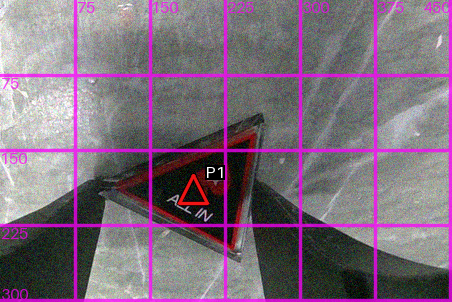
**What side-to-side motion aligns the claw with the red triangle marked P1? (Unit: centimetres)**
With respect to the gripper tips, the lateral displacement of the red triangle marked P1 is 0.7cm right.

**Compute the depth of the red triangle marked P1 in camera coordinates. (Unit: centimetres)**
The depth of the red triangle marked P1 is 14.3cm.

